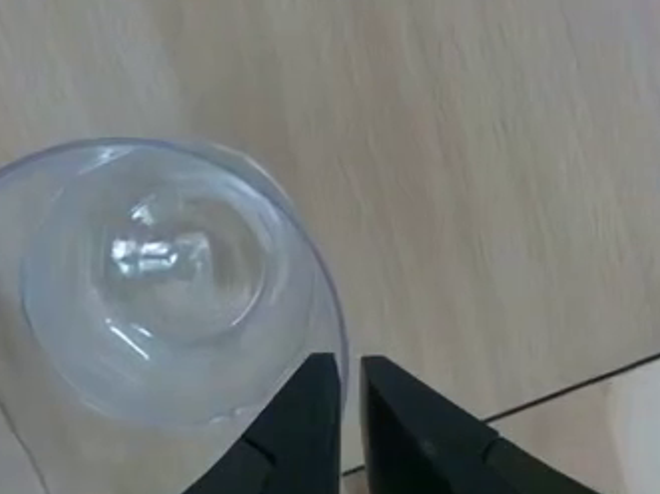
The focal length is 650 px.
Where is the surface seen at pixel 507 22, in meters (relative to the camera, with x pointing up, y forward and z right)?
(0.061, 0.180, 0.048)

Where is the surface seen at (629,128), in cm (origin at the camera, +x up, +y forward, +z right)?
(3.3, 18.8, 8.5)

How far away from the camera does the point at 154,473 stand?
0.684ft

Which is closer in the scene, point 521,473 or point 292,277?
point 521,473

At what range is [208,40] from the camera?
0.174m

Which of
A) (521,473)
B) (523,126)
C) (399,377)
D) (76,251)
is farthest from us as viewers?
(523,126)

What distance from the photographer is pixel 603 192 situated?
0.191 meters

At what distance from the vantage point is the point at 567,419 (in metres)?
0.254

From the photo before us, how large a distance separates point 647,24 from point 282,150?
0.138 metres

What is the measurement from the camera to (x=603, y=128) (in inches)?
7.38

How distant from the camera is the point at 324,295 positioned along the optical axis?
18.1 cm

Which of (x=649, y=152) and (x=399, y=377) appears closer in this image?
(x=399, y=377)

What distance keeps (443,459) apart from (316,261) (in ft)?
0.373

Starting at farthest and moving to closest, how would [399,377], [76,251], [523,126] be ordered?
[523,126] → [76,251] → [399,377]

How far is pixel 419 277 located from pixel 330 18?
3.01 inches

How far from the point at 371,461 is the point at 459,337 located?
0.348 ft

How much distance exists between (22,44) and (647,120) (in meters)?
0.173

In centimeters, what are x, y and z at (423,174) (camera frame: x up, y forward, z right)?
(2.0, 18.6, 2.6)

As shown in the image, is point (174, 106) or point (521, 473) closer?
point (521, 473)

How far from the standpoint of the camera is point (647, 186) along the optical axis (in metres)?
0.192

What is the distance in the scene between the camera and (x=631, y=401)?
0.255m

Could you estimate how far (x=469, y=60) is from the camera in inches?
7.12

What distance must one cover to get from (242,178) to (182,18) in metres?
0.045
